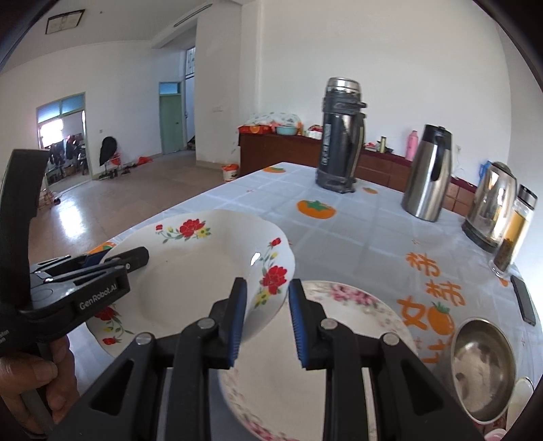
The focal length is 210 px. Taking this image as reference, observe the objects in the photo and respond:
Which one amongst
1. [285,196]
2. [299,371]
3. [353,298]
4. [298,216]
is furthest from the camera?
[285,196]

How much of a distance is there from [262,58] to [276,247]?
3.366 m

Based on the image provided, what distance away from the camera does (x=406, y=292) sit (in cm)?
23.7

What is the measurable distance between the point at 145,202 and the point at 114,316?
2.773 meters

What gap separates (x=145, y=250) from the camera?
0.570 feet

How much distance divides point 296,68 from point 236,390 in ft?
10.190

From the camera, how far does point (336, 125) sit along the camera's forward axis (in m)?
0.478

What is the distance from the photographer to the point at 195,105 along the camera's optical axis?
3362 mm

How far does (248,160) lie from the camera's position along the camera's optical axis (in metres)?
2.732

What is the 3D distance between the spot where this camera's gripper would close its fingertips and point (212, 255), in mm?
82

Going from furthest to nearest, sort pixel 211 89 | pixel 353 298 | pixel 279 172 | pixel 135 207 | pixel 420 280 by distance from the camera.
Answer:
pixel 211 89
pixel 135 207
pixel 279 172
pixel 420 280
pixel 353 298

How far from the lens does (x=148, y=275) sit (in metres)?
0.169

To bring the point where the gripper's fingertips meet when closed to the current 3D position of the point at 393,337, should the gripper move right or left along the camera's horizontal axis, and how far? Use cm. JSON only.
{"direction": "right", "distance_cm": 4.8}

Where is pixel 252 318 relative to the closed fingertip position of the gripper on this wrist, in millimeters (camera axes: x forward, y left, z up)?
(-17, 9, -13)

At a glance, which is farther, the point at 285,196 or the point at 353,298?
the point at 285,196

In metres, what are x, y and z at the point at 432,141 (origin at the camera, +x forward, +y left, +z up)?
(0.358, -0.420, 0.229)

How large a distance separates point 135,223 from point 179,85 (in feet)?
16.367

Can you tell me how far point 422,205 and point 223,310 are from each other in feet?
1.865

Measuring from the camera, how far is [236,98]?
9.231 ft

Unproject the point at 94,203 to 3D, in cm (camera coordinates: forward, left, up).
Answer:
(243.9, 270.5, 45.2)

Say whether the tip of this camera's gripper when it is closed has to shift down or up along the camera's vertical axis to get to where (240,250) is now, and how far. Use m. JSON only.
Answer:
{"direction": "up", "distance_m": 0.021}

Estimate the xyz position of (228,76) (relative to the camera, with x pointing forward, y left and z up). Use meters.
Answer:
(2.680, 0.601, 2.571)

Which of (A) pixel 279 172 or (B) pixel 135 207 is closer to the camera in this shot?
(A) pixel 279 172

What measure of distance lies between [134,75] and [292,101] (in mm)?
4256

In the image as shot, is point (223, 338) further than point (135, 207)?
No

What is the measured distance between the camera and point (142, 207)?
2271 mm

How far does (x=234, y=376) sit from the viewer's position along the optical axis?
0.430ft
